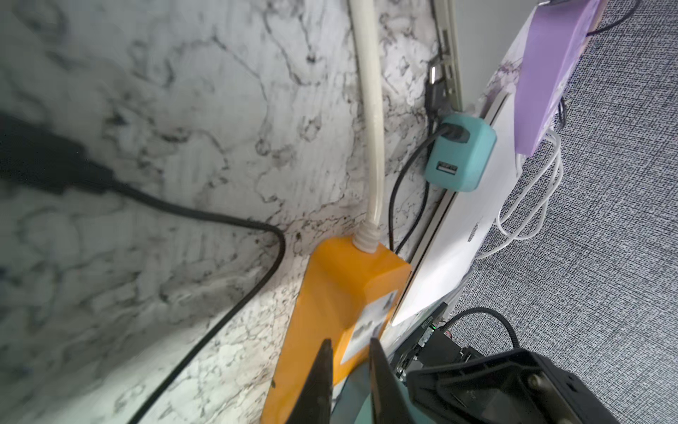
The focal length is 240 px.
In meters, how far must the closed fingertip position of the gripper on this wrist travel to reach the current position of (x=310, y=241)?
0.043

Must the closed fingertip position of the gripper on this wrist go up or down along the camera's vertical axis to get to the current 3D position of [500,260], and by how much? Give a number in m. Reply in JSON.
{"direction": "down", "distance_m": 0.056}

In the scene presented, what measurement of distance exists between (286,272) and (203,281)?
3.3 cm

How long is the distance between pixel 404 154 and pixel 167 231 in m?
0.110

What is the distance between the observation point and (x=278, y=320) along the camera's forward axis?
0.111 m

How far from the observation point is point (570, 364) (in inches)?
21.00

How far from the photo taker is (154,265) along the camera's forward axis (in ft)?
0.202

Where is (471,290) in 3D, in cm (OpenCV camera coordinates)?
(34.6, 19.2, 65.3)

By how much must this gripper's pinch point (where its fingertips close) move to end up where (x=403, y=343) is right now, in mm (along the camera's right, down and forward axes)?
(90, 135, 273)

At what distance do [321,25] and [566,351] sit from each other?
768mm

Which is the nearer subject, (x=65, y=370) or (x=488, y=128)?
(x=65, y=370)

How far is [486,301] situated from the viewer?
0.633m

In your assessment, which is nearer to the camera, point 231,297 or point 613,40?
point 231,297

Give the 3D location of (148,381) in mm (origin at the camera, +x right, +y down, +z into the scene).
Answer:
(-63, 49, 75)

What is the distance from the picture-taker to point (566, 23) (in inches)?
6.87

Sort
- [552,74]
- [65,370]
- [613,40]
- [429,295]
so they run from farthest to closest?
[613,40], [429,295], [552,74], [65,370]

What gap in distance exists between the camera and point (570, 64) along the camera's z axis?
0.677 ft

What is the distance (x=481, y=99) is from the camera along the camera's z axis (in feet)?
0.587

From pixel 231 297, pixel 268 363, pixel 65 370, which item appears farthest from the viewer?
pixel 268 363

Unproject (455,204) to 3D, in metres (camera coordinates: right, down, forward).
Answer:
(0.092, -0.009, 0.199)

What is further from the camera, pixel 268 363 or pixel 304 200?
pixel 268 363

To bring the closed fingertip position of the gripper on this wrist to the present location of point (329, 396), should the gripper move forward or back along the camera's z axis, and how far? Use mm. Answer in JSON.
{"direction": "back", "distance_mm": 20}

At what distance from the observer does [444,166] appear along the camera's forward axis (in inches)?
5.57

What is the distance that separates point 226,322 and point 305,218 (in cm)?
4.5

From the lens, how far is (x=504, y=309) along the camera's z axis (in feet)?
1.991

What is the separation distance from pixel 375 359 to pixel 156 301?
0.225 ft

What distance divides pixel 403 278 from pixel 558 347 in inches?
26.61
